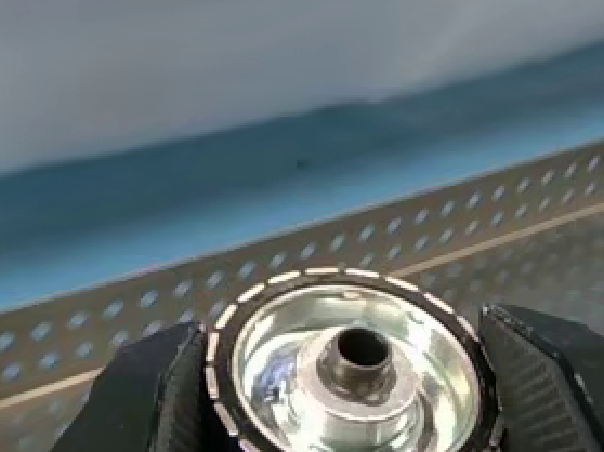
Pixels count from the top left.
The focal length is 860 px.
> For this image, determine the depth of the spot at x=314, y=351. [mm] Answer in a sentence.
In this image, the depth of the spot at x=314, y=351 is roughly 96 mm.
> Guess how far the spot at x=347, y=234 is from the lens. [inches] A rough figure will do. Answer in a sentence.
Measured from the camera, the spot at x=347, y=234 is 16 in away.
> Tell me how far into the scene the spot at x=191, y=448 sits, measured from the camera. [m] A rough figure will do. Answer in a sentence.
The camera sees the spot at x=191, y=448 at a depth of 0.08 m.
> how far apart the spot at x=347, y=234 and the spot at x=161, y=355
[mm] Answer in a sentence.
The distance separating the spot at x=347, y=234 and the spot at x=161, y=355 is roughly 311 mm.
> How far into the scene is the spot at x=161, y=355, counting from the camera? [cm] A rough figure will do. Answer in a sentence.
The spot at x=161, y=355 is at a depth of 8 cm.
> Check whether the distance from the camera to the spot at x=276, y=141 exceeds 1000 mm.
No
